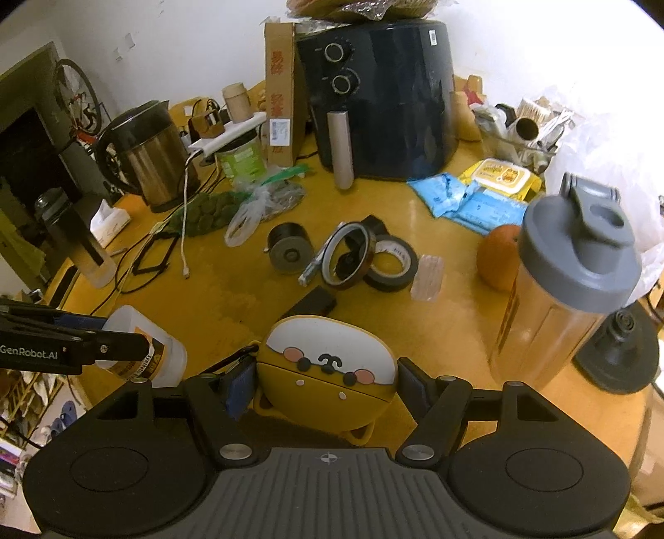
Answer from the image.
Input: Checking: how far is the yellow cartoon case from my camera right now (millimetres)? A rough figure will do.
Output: Its depth is about 120 millimetres.
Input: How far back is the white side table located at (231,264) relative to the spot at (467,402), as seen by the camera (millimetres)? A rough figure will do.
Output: I can't answer that: there isn't a white side table in the photo.
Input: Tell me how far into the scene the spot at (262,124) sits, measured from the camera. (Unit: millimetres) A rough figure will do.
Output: 570 millimetres or so.
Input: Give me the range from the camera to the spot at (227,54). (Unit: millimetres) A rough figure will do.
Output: Estimated at 898 millimetres.
